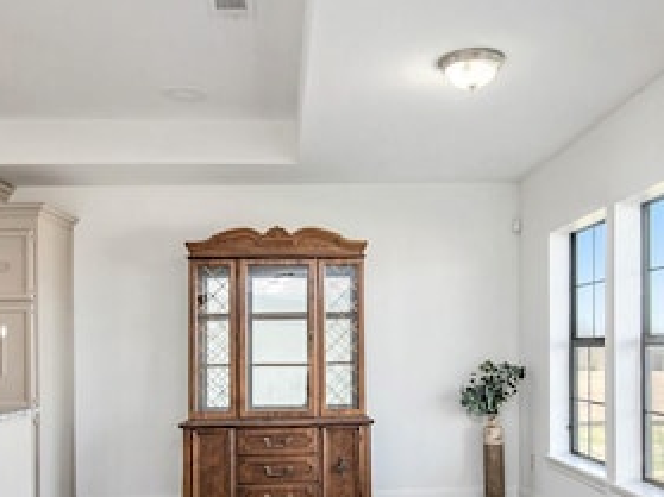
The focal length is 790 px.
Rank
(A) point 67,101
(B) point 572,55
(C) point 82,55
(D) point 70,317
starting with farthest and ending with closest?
(D) point 70,317
(A) point 67,101
(C) point 82,55
(B) point 572,55

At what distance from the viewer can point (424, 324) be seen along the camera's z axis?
579cm

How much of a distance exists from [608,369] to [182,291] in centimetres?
299

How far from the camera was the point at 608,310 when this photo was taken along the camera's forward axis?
4.17 metres

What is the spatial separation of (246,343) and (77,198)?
1.67 m

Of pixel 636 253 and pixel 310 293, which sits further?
pixel 310 293

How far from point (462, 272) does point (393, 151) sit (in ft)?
4.39

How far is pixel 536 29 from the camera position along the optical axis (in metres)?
3.11

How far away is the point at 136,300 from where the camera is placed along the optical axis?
5.67 meters

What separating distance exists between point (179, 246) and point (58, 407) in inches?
54.9

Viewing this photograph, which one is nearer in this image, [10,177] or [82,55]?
[82,55]

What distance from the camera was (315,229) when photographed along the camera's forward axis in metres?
5.37

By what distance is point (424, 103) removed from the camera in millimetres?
3979

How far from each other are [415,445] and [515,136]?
2357mm

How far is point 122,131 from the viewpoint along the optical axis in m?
5.14

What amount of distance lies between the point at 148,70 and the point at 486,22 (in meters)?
1.93

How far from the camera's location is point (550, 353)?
515cm

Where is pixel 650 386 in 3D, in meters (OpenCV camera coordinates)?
(1.62, 0.71, 3.97)

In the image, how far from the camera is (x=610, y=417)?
4.09 m

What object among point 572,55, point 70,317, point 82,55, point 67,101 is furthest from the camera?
point 70,317

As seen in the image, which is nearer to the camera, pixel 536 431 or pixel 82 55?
pixel 82 55

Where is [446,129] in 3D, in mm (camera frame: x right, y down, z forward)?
(632, -644, 4458)

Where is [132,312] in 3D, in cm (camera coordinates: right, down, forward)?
(-143, 47, 566)
